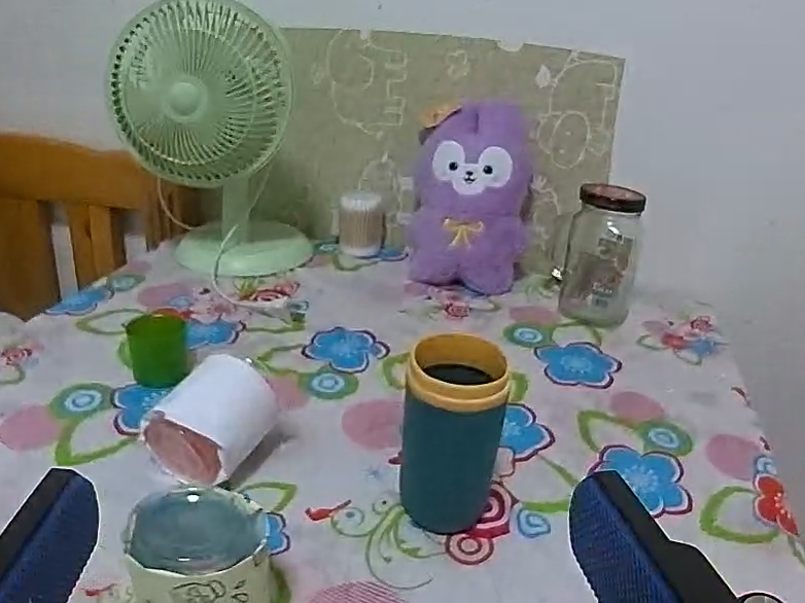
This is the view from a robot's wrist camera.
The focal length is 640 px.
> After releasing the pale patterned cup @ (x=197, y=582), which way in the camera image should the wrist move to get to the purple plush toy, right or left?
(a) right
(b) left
a
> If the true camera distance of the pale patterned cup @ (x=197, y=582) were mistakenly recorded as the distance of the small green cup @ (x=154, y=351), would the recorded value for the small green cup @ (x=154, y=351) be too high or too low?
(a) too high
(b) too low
b
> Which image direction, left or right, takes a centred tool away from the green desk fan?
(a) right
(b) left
a
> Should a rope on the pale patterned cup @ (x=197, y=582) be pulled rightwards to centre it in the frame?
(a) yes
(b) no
a
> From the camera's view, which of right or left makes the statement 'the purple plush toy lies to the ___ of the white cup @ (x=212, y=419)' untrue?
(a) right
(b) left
b
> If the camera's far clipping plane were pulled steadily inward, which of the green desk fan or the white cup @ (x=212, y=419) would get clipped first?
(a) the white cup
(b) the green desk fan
b
